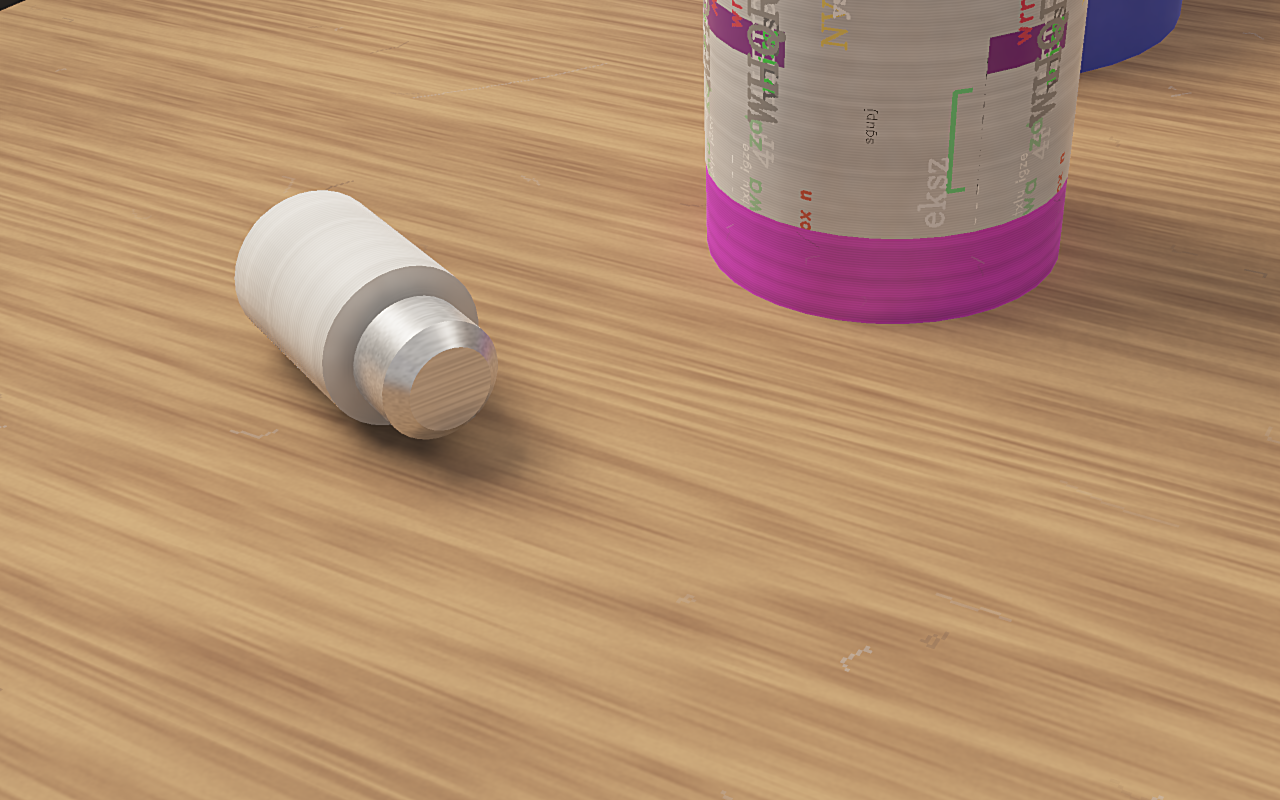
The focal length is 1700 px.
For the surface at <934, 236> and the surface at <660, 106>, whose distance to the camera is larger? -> The surface at <660, 106>
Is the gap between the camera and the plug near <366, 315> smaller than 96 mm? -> No
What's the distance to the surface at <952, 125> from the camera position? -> 248 mm
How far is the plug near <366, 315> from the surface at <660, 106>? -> 122 mm
